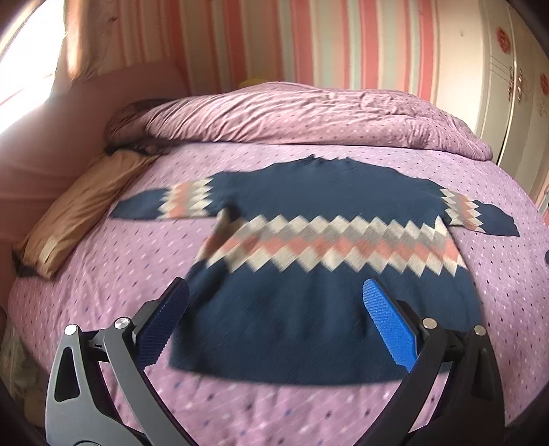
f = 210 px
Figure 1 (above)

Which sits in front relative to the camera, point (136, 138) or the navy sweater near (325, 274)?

the navy sweater near (325, 274)

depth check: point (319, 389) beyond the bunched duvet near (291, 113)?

no

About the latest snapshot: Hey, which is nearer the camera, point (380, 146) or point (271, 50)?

point (380, 146)

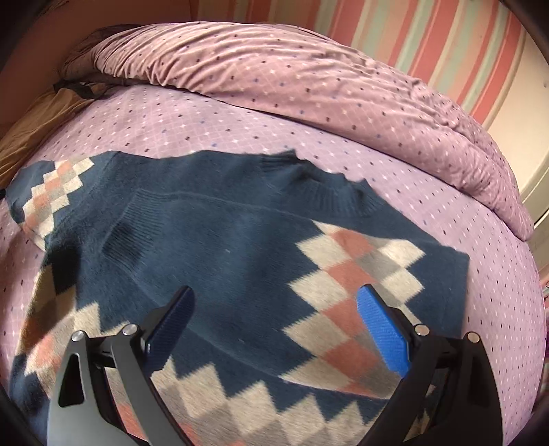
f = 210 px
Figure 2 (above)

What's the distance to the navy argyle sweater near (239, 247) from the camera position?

205 millimeters

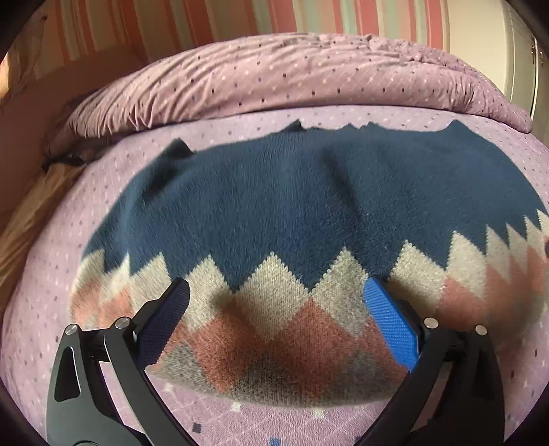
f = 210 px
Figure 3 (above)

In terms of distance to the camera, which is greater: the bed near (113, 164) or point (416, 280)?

the bed near (113, 164)

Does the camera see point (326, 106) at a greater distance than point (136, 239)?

yes

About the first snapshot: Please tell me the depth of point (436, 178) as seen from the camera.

558 millimeters

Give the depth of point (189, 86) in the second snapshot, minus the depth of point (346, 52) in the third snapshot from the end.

-787 millimeters

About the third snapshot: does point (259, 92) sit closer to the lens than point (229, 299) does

no

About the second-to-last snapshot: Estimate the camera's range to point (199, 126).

329 millimeters

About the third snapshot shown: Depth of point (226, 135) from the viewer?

349 millimeters

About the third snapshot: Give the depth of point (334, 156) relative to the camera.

181 millimeters

